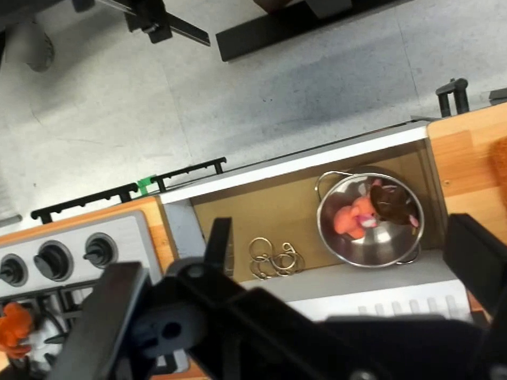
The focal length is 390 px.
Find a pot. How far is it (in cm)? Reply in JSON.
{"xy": [383, 247], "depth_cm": 48.8}
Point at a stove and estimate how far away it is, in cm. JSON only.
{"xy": [78, 276], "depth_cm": 52.2}
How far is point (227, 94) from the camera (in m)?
1.039
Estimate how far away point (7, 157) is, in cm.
130.3
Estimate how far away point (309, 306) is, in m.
0.464
